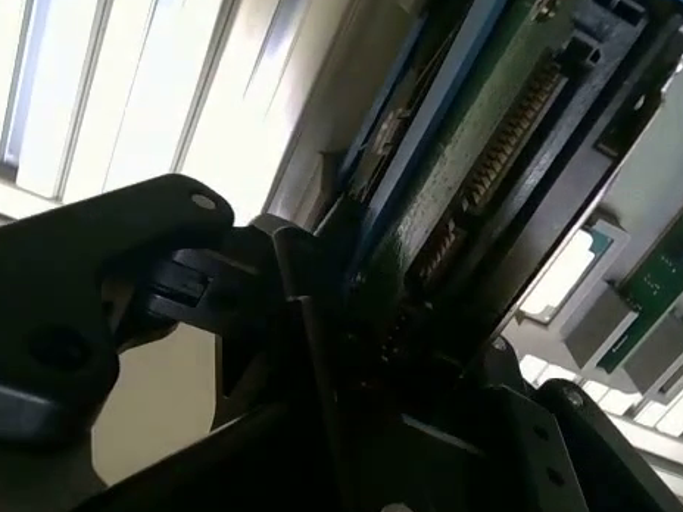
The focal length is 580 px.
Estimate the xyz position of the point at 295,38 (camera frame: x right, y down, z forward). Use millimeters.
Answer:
(-17, -78, 213)

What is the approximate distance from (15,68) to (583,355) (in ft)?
0.83

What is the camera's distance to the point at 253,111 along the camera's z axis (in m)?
0.23

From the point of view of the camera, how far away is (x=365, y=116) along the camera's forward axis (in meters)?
0.22

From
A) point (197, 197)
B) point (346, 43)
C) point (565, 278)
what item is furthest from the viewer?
point (565, 278)

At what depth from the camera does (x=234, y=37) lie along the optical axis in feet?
0.70

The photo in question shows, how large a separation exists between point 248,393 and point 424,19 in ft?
0.45

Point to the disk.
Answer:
(508, 140)

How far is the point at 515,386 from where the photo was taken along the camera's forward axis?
0.355 feet

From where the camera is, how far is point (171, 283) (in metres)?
0.10

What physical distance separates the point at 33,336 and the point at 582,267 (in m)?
0.22

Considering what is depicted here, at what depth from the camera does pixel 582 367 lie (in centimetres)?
24.9

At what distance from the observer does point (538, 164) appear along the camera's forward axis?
0.09 m

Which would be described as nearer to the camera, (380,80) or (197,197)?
(197,197)

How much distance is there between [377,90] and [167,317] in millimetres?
146

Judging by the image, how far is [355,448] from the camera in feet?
0.23

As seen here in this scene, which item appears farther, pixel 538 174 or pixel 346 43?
pixel 346 43

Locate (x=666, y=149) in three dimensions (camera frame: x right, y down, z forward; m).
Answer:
(0.129, -0.043, 0.227)
